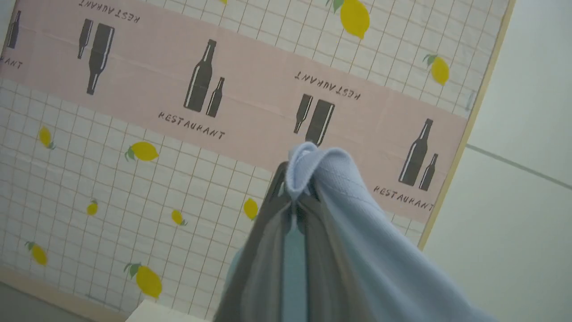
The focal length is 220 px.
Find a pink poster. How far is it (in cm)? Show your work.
Position in the image: (134, 61)
Edges: (212, 150), (250, 38)
Size in pixels = √((250 − 212)² + (150 − 38)²) = 118 px
True size ≈ 29.5 cm
Distance from the camera = focal length × true size / size in pixels = 220 × 29.5 / 118 = 55.0 cm
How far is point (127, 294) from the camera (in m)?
0.597
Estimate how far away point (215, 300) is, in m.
0.597
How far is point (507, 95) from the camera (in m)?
0.633
